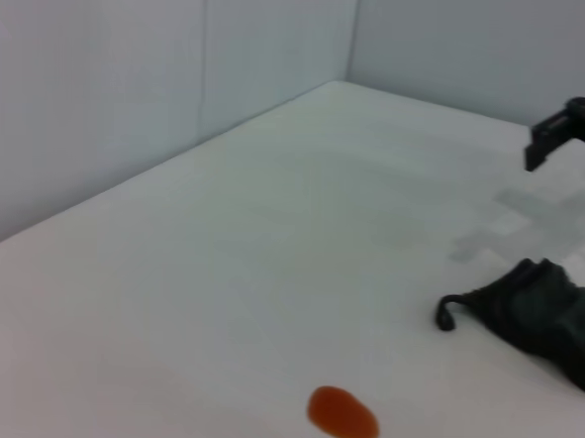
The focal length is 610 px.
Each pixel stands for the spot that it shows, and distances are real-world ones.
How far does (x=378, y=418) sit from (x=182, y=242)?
22.2 centimetres

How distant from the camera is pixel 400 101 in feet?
3.044

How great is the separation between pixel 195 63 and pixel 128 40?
105 mm

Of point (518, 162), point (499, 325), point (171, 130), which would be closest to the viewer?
point (499, 325)

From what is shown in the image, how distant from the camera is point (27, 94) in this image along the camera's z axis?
0.466 m

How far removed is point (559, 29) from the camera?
0.844 meters

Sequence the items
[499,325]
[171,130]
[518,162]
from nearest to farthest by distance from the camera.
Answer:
[499,325] < [171,130] < [518,162]

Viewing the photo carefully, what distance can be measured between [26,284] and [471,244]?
0.376 m

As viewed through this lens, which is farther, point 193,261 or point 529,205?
point 529,205

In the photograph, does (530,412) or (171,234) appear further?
(171,234)

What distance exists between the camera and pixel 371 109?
2.869 ft

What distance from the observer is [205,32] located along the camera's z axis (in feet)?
2.078

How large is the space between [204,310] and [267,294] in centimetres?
5.1

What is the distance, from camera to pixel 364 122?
2.699 ft

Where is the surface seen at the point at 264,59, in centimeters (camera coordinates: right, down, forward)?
(-3.5, -19.7, 75.6)

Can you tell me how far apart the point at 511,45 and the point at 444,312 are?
565 millimetres

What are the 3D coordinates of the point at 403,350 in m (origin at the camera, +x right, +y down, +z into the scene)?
(0.076, 0.091, 0.424)

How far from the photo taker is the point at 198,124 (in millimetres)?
679

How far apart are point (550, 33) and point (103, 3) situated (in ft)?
2.026

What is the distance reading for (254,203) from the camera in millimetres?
584

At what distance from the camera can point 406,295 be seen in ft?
1.588

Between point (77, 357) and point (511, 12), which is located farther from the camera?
point (511, 12)

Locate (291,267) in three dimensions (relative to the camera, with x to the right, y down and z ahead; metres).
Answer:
(-0.001, 0.040, 0.496)
